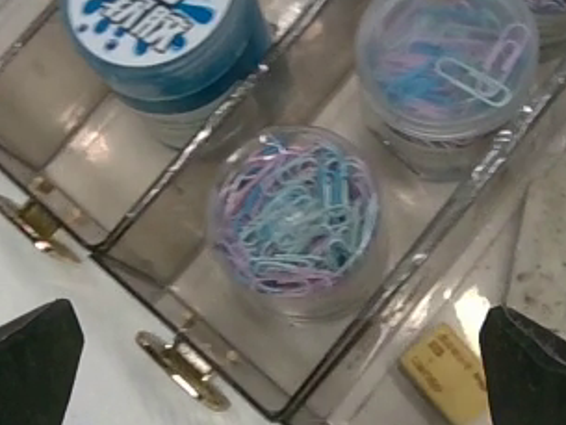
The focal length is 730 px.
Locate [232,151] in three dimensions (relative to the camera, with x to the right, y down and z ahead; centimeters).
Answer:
(-1.8, -2.2, 26.5)

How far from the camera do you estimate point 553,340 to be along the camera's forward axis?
0.119m

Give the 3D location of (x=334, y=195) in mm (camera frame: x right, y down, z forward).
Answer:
(17, -5, 234)

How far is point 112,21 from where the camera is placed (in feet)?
0.795

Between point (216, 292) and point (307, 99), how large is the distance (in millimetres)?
84

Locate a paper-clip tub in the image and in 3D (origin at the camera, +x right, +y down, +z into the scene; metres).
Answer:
(294,205), at (0.004, -0.002, 0.235)

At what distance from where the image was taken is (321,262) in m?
0.229

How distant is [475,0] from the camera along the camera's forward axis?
9.48 inches

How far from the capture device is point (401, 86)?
240mm

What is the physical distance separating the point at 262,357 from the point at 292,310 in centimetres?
3.7

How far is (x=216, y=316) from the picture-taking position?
0.933 feet

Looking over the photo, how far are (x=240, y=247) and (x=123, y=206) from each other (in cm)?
8.9

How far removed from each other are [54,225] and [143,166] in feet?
0.172

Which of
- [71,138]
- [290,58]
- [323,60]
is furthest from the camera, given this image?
[71,138]

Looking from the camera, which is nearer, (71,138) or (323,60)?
(323,60)

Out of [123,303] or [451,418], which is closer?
[451,418]

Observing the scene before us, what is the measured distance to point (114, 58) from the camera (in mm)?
238

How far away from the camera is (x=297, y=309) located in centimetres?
24.3
